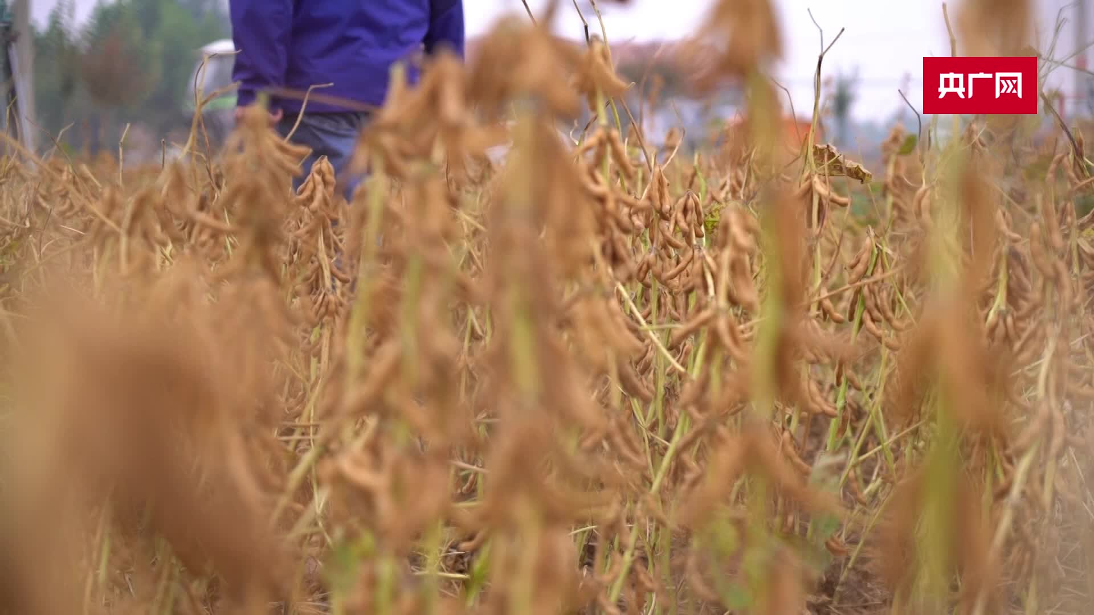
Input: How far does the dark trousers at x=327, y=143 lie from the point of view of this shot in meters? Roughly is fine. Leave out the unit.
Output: 3.2
